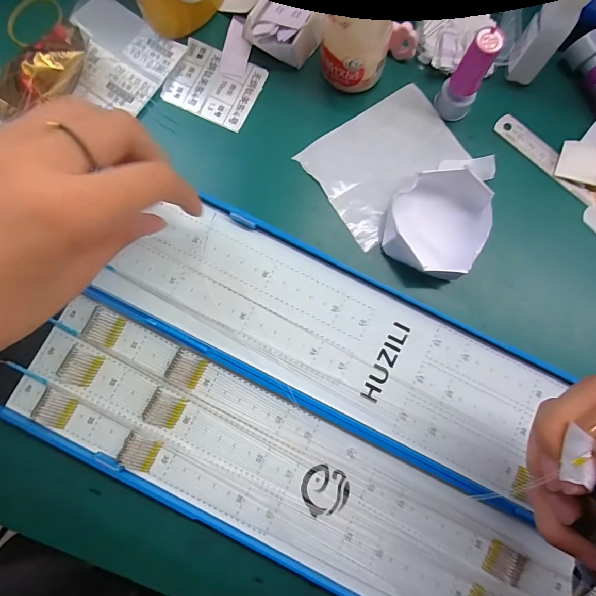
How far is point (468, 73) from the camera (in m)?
0.23
